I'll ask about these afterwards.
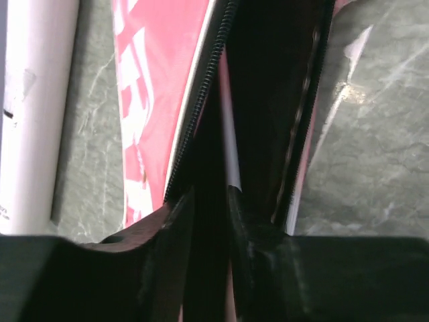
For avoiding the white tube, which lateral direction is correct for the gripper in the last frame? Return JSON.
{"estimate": "right"}
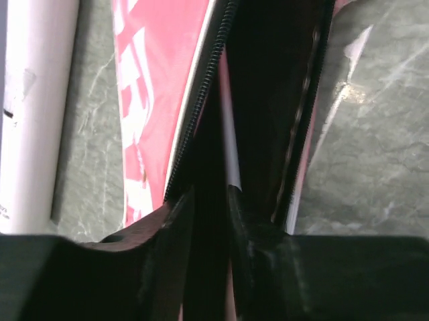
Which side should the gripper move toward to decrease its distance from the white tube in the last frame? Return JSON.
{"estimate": "left"}
